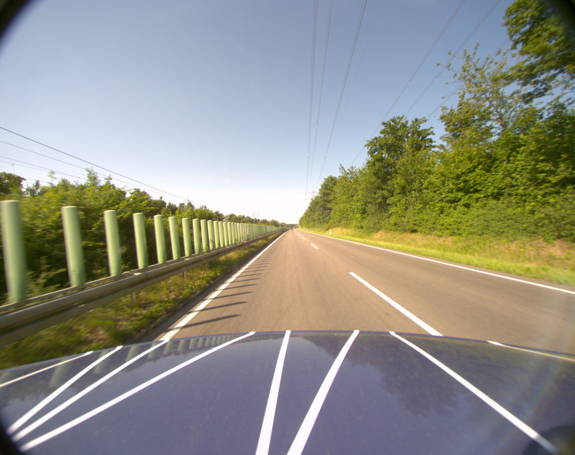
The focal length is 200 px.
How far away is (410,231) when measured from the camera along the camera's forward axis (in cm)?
1584

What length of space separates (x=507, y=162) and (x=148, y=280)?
16.8 meters

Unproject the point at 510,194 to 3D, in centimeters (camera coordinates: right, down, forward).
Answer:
(1065, -169, 968)

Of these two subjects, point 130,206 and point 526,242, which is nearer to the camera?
point 130,206

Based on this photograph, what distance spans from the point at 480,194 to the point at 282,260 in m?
11.7

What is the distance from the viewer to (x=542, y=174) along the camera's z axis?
315 inches

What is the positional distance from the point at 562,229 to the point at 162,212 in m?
71.8

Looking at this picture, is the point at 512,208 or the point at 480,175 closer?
the point at 512,208

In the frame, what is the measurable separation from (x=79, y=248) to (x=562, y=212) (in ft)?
51.6

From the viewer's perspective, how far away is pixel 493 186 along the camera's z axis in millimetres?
10295

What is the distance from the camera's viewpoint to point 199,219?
13207mm

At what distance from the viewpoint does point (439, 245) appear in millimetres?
11745

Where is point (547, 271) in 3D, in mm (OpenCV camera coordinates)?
(8442, 1346, 6577)

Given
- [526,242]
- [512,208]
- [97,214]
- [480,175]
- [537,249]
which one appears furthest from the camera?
[480,175]

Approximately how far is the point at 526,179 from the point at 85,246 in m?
16.6

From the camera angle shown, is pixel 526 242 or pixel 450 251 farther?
pixel 450 251

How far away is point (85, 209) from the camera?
6.04 meters

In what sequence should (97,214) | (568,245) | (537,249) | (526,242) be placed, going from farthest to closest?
(526,242) → (537,249) → (568,245) → (97,214)

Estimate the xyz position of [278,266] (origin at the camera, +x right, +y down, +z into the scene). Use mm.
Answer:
(-428, 1615, 8892)

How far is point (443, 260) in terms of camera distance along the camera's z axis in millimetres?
8729

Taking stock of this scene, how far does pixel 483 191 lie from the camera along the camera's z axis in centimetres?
1121

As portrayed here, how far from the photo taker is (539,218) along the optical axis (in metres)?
8.18

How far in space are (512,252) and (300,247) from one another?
11936 millimetres
